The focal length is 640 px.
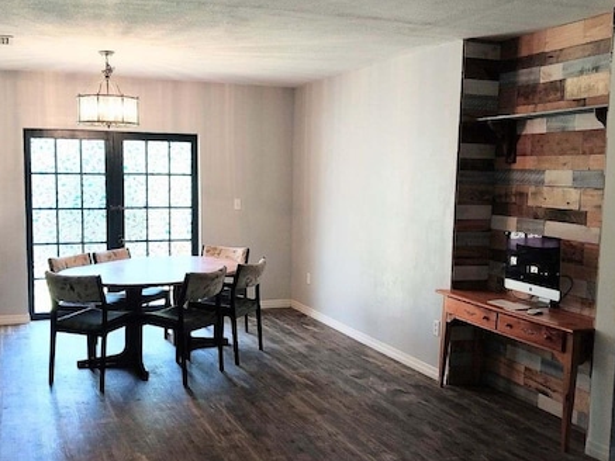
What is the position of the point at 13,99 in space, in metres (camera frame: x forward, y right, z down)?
(5.86, -2.78, -1.24)

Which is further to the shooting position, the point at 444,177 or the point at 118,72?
the point at 118,72

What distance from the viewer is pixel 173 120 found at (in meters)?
6.48

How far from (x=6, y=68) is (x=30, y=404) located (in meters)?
3.24

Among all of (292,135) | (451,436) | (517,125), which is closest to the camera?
(451,436)

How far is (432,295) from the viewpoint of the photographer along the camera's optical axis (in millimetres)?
4778

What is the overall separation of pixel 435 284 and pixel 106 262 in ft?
8.75

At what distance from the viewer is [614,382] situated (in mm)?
3412

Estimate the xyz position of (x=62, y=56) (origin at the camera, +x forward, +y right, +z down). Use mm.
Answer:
(5079, -1993, -1414)

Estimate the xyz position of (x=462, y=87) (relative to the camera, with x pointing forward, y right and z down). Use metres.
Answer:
(4.47, 1.06, -0.98)

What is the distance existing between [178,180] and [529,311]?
4038 mm

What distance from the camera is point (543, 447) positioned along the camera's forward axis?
3.62 metres

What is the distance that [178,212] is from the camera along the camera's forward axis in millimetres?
6666

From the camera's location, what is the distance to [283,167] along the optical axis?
23.1 ft

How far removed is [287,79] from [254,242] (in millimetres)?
1791

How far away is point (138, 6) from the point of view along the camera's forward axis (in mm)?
3522

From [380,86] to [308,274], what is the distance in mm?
2266

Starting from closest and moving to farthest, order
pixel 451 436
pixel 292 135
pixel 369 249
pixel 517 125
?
1. pixel 451 436
2. pixel 517 125
3. pixel 369 249
4. pixel 292 135

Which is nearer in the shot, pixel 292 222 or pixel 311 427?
pixel 311 427

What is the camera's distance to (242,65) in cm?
547

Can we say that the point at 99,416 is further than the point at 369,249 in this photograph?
No

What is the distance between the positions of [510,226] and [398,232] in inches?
37.7

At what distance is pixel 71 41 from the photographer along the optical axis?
4.45 m
